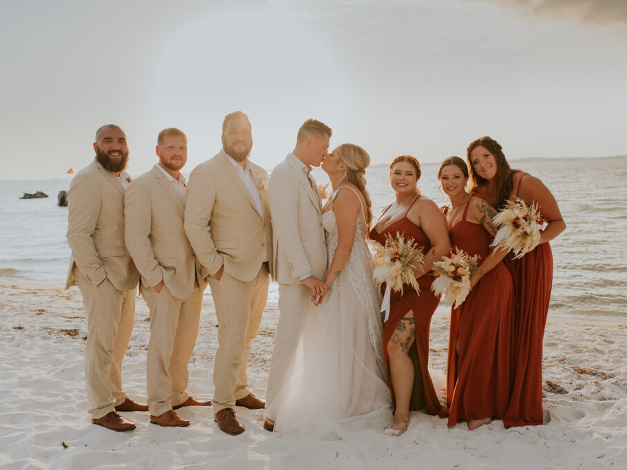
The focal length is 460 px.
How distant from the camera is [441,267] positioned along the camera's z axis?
396 centimetres

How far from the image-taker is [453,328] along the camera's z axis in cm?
451

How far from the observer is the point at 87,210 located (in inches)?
162

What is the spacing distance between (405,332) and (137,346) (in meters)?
4.53

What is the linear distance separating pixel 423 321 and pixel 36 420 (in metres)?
3.75

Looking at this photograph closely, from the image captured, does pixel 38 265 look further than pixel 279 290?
Yes

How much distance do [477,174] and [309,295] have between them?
203cm

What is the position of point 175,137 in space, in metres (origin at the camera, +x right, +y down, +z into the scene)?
(-1.32, -0.93, 4.48)

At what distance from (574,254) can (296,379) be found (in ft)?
52.4

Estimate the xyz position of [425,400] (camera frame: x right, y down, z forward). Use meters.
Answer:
(1.10, 1.62, 4.49)

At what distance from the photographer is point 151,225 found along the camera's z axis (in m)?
4.28

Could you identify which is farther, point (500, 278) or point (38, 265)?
point (38, 265)

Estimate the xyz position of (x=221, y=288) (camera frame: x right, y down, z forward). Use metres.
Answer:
(-0.85, 0.50, 4.33)

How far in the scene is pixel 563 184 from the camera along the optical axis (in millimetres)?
50685

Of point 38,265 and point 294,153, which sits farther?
point 38,265

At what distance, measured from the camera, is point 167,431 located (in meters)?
4.20

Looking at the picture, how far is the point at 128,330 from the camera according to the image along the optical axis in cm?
465

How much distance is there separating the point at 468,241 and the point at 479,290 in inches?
18.3

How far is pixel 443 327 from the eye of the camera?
888 cm

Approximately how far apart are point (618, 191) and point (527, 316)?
132 feet

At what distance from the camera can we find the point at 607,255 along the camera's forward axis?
16.2m
